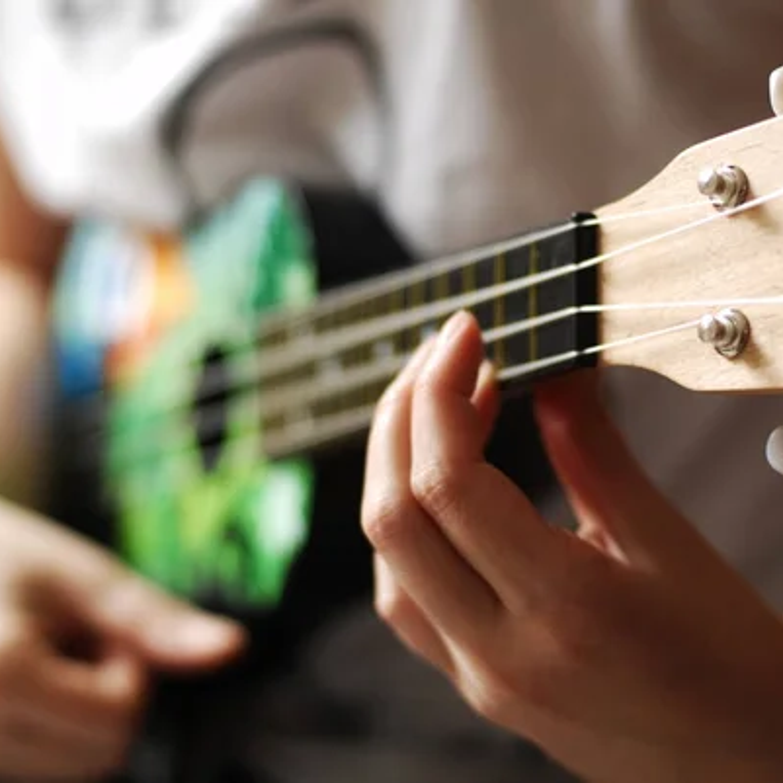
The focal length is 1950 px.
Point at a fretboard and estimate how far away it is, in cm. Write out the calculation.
Pixel: (414, 305)
Edge pixels: (258, 399), (590, 270)
Size in pixels = √((590 − 258)² + (399 − 270)²) = 356 px
Physical size ≈ 11.5 cm
Depth = focal length × physical size / size in pixels = 1950 × 11.5 / 356 = 63.0 cm
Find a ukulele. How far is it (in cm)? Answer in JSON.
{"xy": [623, 280], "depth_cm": 52.4}
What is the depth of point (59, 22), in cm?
84.2
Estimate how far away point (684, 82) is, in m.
0.62
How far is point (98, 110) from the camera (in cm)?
80.1
